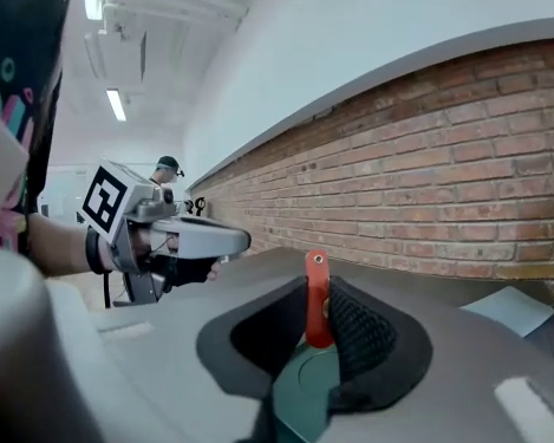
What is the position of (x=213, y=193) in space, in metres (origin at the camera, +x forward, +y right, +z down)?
(2.432, -0.878, -0.366)

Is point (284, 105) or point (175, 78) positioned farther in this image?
point (175, 78)

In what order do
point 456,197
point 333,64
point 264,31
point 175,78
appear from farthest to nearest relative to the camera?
1. point 175,78
2. point 264,31
3. point 333,64
4. point 456,197

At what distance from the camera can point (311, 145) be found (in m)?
0.78

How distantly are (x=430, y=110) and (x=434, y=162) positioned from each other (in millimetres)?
166

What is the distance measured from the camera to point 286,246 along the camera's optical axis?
3.561 ft

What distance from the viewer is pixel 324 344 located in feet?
0.35

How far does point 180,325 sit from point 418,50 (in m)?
0.95

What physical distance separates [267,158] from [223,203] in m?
1.08

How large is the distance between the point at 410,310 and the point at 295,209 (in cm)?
71.6

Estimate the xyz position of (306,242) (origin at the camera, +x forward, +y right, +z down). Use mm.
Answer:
(926, 151, 113)

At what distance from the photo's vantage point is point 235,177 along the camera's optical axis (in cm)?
166.0

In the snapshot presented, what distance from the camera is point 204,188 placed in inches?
113.78

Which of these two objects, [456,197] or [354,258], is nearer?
[456,197]

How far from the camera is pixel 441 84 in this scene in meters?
0.28

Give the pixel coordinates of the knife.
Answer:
(314,298)

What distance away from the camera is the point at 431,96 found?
315 mm

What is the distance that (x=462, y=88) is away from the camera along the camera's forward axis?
0.760ft
